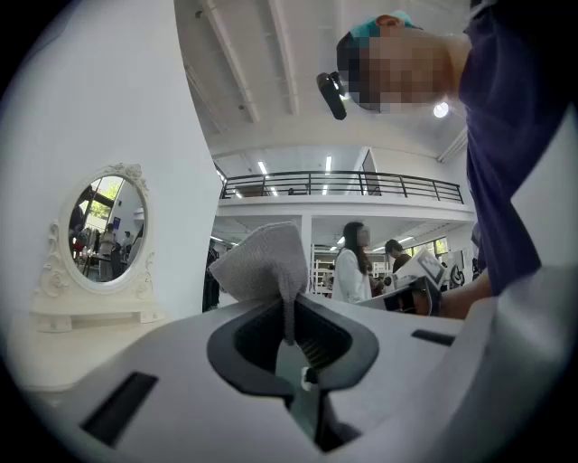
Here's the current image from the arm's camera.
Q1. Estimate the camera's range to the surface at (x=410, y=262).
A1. The depth is 7.4 inches.

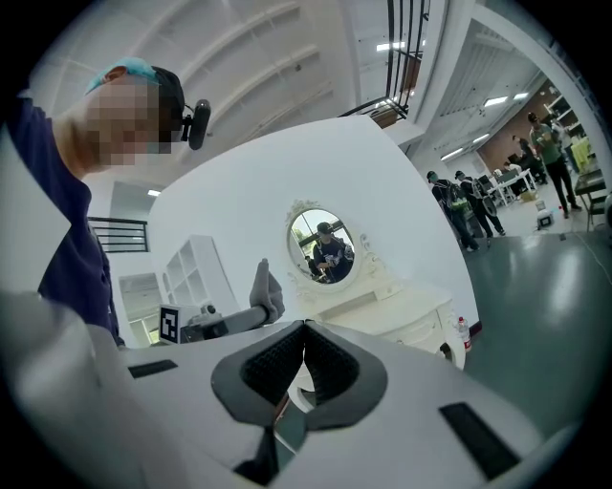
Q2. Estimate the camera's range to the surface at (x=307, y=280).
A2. The depth is 40.7 inches.

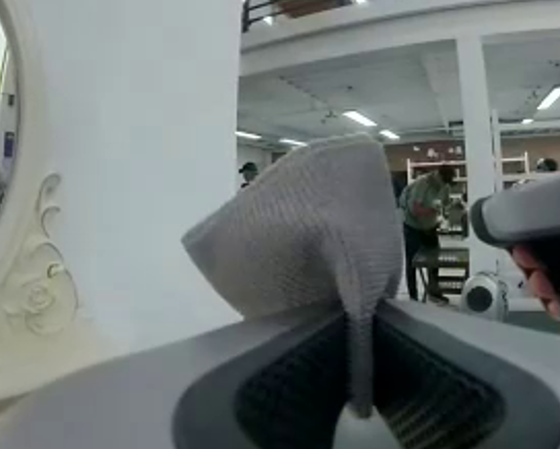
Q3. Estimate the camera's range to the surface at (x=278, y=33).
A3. The depth is 104.0 inches.

